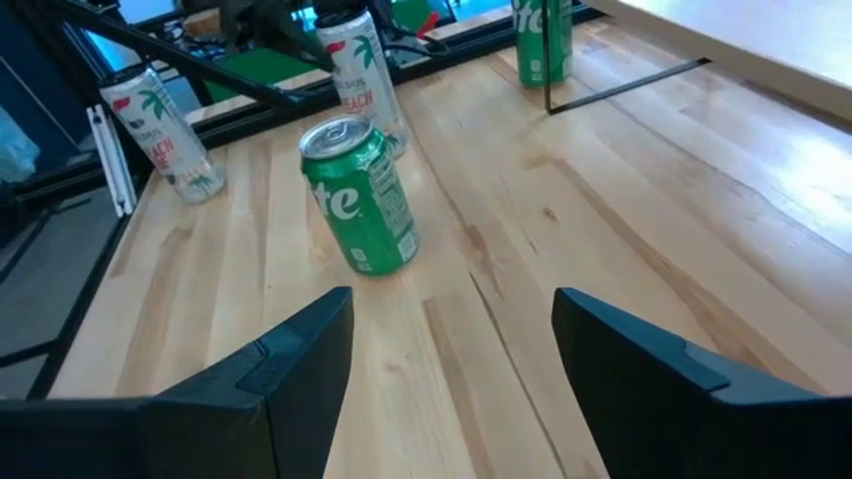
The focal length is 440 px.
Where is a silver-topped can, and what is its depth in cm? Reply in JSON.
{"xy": [348, 35], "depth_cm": 39.9}
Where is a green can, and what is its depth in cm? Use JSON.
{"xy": [530, 32], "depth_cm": 48.1}
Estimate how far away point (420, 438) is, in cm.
26.1
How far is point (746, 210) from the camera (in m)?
0.324
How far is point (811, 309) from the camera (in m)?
0.260
